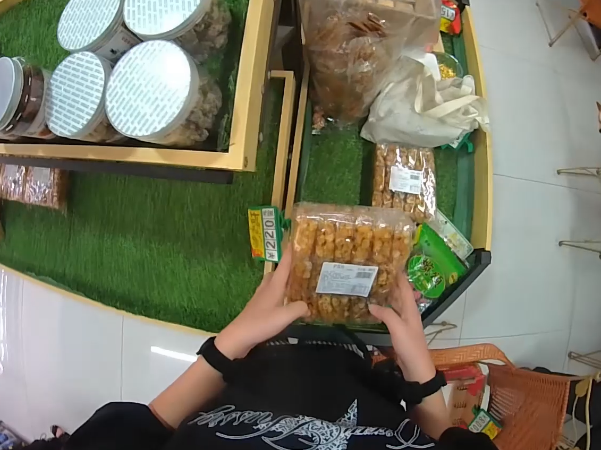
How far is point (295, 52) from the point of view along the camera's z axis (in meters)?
0.65

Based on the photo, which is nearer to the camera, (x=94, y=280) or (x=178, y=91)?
(x=178, y=91)

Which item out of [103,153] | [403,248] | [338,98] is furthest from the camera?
[338,98]

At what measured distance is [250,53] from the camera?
30.1 centimetres

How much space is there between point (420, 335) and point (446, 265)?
0.39m

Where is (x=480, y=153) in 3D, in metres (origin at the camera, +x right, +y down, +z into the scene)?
(0.496, -0.184, 0.778)

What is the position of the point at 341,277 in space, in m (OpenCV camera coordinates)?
(0.059, 0.075, 0.459)

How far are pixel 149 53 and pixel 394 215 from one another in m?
0.36

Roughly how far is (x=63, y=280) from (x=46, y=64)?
0.65 metres

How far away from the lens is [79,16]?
0.823ft

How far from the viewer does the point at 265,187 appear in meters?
0.73

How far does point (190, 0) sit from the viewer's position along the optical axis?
0.24 metres

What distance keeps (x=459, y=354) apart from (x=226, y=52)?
0.84 meters

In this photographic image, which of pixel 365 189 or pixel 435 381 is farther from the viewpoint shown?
pixel 365 189

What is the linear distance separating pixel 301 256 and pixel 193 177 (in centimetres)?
17.9

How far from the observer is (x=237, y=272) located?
0.75m

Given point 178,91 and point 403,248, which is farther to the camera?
point 403,248

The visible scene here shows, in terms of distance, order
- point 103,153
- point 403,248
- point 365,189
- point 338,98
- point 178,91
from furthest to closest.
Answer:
point 365,189 → point 338,98 → point 403,248 → point 103,153 → point 178,91

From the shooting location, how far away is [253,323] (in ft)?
1.21

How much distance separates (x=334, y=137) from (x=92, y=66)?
2.149 feet

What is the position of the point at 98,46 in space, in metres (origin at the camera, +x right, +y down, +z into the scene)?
(-0.222, -0.194, 0.269)

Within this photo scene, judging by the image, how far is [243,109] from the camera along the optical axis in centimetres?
30.9

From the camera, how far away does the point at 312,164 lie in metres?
0.83
